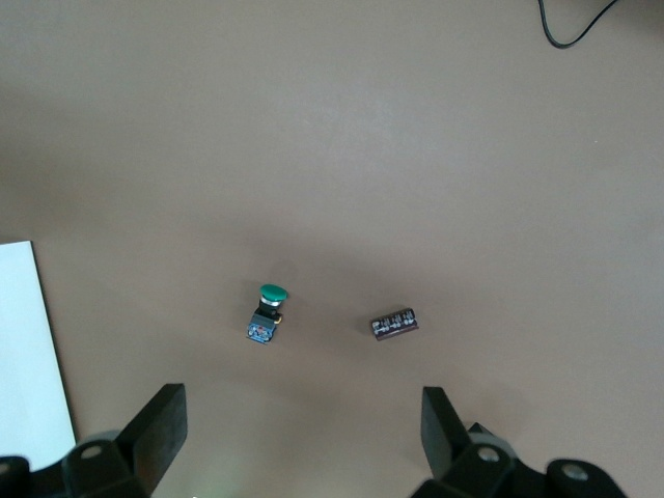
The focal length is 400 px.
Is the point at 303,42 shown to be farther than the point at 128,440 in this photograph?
Yes

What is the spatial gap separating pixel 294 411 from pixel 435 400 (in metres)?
0.53

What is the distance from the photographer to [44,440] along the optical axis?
57.5 cm

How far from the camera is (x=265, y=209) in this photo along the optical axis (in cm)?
56.5

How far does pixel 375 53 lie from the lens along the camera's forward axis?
1.714 feet

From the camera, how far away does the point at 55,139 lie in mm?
564

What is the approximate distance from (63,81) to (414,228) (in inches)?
20.74

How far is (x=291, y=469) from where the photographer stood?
2.077ft

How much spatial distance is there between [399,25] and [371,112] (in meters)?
0.11

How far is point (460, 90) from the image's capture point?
524 mm

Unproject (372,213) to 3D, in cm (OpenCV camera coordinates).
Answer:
(5.3, -5.2, 55.8)

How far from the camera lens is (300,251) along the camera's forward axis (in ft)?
1.88

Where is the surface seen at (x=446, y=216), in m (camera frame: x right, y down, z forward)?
(0.154, -0.047, 0.552)

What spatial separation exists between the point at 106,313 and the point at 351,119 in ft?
1.52

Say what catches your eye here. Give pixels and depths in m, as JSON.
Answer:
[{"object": "dark cylinder", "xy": [393, 324], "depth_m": 0.560}, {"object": "green button", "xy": [268, 311], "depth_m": 0.566}]

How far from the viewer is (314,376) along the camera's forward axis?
604 mm

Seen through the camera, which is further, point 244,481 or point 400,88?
point 244,481
